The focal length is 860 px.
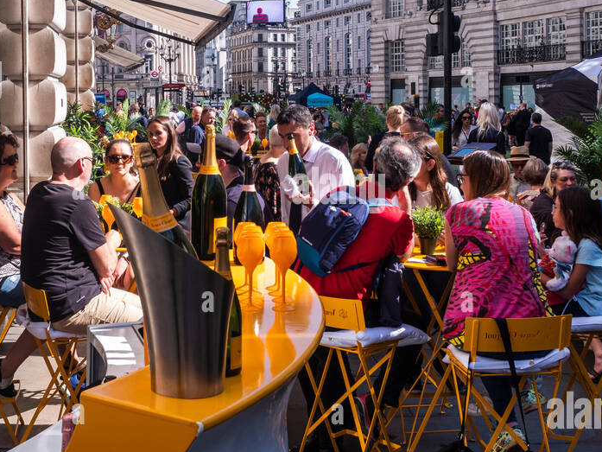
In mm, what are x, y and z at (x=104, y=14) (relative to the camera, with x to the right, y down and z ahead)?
(-4486, -4850, 19963)

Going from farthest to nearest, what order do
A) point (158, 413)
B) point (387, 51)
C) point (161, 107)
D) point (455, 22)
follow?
1. point (387, 51)
2. point (161, 107)
3. point (455, 22)
4. point (158, 413)

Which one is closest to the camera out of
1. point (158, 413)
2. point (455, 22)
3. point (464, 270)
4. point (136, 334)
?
point (158, 413)

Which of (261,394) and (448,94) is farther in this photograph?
(448,94)

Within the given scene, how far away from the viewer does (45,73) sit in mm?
7970

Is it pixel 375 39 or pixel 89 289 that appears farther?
pixel 375 39

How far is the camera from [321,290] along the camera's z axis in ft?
14.9

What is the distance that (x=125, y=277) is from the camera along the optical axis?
521cm

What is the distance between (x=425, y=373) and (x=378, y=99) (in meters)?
51.2

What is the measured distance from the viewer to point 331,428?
14.8 ft

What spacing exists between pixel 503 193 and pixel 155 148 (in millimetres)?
3785

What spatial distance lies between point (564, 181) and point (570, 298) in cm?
147

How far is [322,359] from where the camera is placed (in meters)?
4.99

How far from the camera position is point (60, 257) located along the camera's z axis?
4.50m

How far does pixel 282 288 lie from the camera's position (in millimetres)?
2997

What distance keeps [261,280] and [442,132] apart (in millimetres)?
9446

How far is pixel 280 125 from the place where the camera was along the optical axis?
7.58m

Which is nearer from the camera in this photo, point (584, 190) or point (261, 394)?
point (261, 394)

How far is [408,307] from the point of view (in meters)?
5.65

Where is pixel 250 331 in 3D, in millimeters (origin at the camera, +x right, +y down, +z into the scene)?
(-151, 315, 2574)

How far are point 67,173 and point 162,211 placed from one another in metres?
1.86

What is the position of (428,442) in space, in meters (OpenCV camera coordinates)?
(0.74, 1.26, 4.95)

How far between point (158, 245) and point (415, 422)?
3458mm
